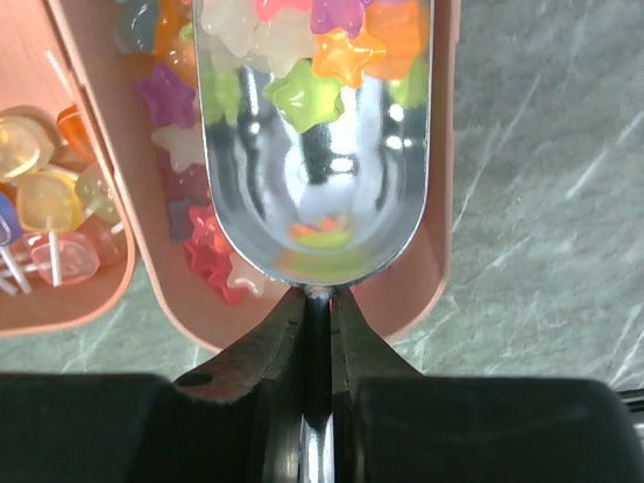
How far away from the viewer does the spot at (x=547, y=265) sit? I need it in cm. I'd say 21.4 centimeters.
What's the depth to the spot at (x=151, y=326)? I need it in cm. It's about 21.9 centimeters away.
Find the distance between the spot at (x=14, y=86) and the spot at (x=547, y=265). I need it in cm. Just about 22.8 centimeters.
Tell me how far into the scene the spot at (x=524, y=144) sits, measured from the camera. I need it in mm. The camera is 182 millimeters from the spot at (x=524, y=144).
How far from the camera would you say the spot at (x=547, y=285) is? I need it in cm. 22.0 centimeters or so.
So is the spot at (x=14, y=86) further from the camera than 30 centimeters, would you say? no
